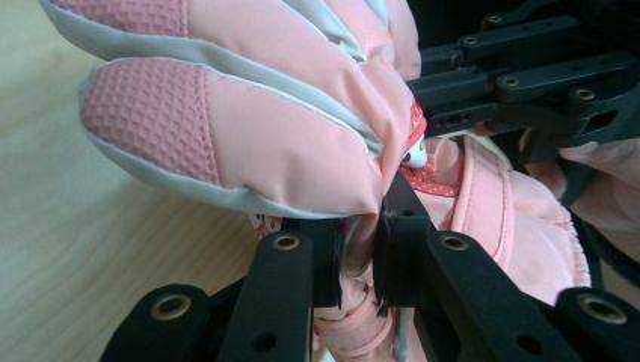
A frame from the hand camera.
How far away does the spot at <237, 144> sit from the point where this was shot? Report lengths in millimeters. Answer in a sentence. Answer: From where the picture was taken, the spot at <237, 144> is about 67 millimeters away.
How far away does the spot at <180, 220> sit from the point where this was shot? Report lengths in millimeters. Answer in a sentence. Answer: From where the picture was taken, the spot at <180, 220> is about 192 millimeters away.
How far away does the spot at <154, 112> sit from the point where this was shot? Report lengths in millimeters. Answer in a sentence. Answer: From where the picture was taken, the spot at <154, 112> is about 63 millimeters away.
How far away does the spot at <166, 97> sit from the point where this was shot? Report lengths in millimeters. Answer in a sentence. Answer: From where the picture was taken, the spot at <166, 97> is about 63 millimeters away.
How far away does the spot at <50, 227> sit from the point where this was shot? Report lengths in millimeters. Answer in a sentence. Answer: From where the picture was taken, the spot at <50, 227> is about 160 millimeters away.
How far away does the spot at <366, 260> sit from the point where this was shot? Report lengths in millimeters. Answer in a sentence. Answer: From where the picture was taken, the spot at <366, 260> is about 92 millimeters away.
